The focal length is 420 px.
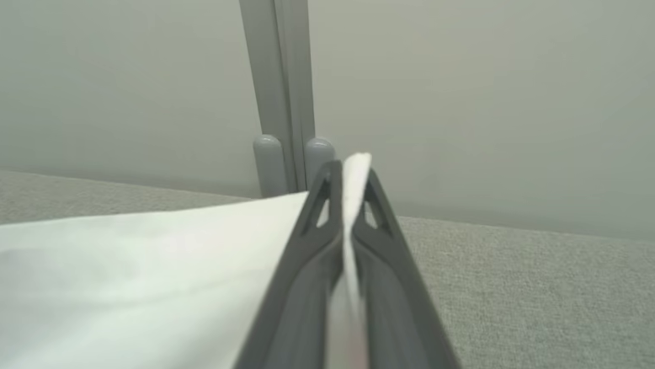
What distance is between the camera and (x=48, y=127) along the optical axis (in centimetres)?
63.4

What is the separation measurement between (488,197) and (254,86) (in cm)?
34.5

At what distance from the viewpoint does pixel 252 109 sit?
21.70 inches

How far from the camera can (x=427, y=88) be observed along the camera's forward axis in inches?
19.13

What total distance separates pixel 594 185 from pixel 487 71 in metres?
0.212

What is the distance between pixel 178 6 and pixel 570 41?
444mm

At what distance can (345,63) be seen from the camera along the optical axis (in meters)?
0.486

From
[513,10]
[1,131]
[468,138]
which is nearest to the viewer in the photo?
[513,10]

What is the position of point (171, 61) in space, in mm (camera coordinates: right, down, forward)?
(-204, -160, 528)

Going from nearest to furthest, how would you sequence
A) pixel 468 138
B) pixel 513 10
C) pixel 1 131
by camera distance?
1. pixel 513 10
2. pixel 468 138
3. pixel 1 131

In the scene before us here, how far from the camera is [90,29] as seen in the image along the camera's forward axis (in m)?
0.516

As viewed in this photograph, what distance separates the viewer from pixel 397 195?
0.590m

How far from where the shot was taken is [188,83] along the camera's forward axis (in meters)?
0.544

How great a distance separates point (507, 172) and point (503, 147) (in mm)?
39

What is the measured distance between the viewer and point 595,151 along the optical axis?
49.2 cm

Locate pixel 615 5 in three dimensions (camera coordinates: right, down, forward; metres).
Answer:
(0.288, -0.178, 0.391)

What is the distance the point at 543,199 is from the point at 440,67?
23.1 centimetres

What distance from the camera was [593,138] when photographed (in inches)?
19.03

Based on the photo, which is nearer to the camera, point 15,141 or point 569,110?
point 569,110

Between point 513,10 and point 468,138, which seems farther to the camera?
point 468,138

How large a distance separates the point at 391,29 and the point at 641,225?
418 mm

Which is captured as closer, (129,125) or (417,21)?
(417,21)

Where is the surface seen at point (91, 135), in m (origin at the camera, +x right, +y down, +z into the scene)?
(-0.360, -0.075, 0.627)
